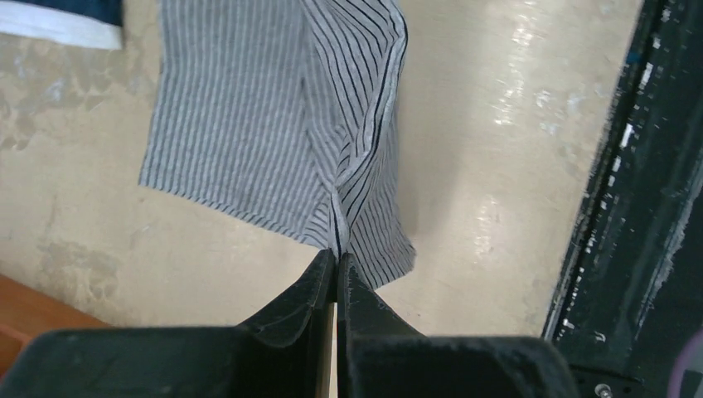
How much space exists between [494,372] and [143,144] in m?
0.351

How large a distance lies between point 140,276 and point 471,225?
312 mm

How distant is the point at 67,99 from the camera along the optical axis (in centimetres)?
30.9

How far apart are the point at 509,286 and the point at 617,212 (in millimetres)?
107

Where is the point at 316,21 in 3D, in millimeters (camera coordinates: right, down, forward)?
(-31, -137, 273)

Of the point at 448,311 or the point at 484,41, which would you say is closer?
the point at 484,41

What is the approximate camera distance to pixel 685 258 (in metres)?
0.294

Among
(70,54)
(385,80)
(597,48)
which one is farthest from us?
(70,54)

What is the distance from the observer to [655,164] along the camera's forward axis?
28.4 centimetres

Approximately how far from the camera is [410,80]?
286mm

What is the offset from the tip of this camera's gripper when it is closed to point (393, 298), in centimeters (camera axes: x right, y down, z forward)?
(4.1, 6.5, 18.0)

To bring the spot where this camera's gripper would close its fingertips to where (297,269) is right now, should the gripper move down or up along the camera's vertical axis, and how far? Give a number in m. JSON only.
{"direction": "down", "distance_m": 0.038}

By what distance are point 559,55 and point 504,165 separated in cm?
9.3

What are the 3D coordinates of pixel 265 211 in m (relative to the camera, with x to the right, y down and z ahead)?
(-0.080, 0.010, 0.316)

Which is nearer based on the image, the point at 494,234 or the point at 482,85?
the point at 482,85

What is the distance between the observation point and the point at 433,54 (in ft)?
0.920

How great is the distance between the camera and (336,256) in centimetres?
13.7

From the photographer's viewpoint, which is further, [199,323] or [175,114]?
[199,323]

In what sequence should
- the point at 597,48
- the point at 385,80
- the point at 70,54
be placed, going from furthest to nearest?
1. the point at 70,54
2. the point at 597,48
3. the point at 385,80

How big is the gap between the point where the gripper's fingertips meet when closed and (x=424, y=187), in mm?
173

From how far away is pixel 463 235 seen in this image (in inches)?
12.25

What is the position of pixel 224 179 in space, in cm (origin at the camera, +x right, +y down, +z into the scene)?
(-11.5, -1.8, 31.2)

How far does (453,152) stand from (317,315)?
24.0 centimetres

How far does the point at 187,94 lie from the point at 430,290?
0.891ft

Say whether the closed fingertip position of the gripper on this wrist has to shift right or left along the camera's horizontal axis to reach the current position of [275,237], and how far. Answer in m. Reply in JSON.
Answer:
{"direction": "left", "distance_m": 0.065}

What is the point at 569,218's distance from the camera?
302mm

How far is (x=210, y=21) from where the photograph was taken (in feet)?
0.939
